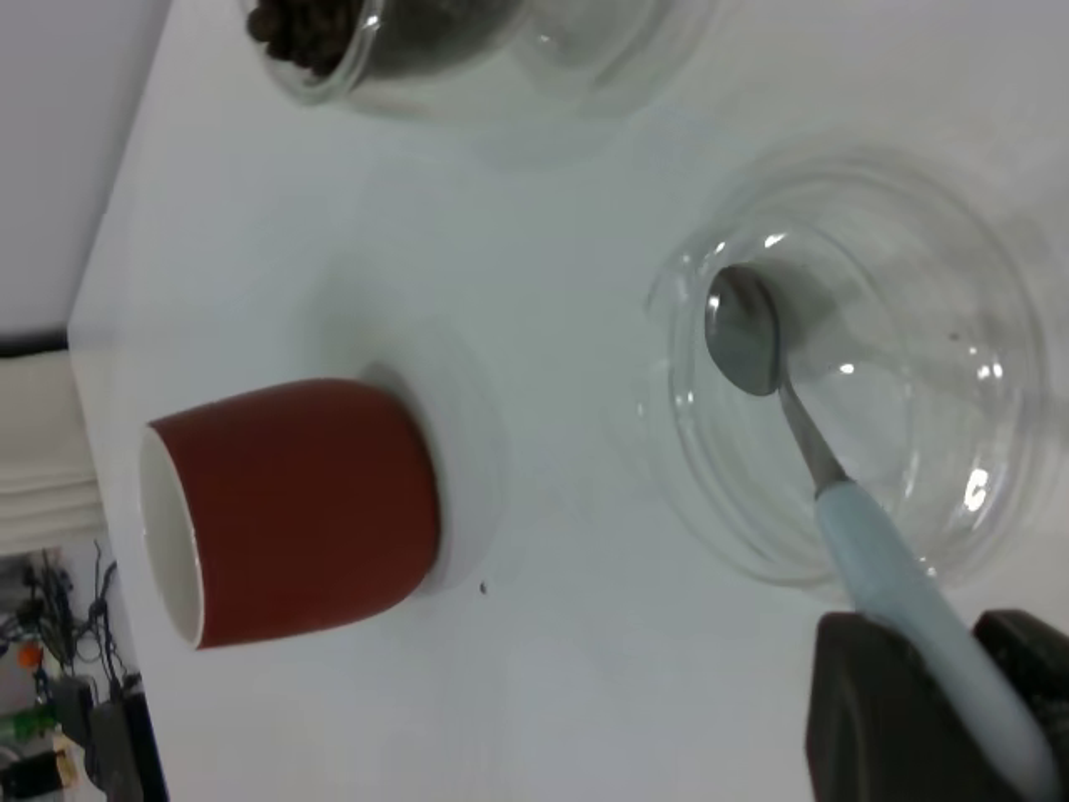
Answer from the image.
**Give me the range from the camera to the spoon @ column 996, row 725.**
approx. 0.118 m

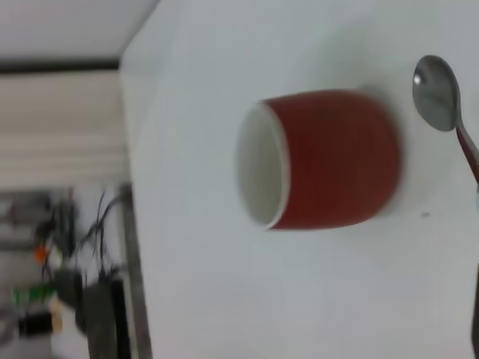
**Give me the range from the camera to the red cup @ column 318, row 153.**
approx. 0.349 m

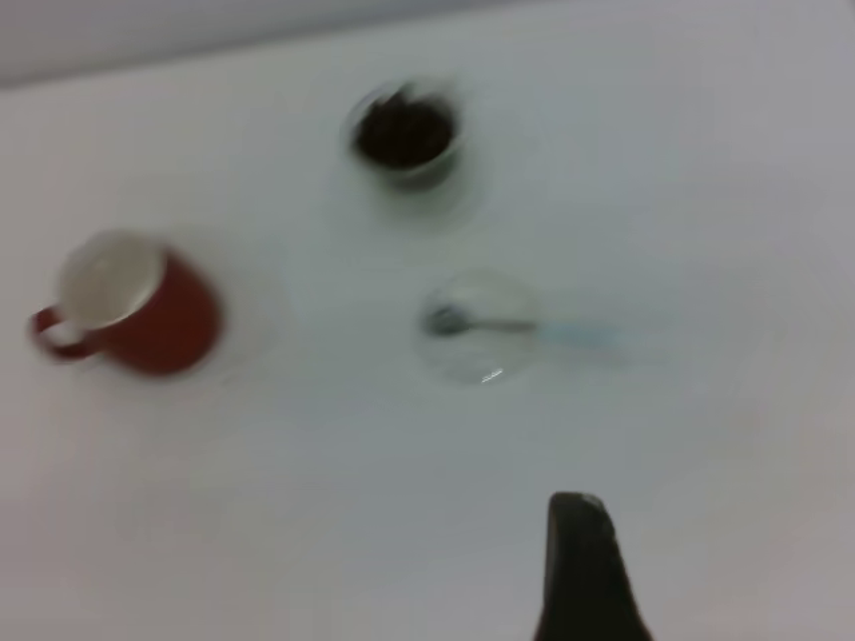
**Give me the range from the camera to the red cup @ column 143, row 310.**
approx. 0.528 m

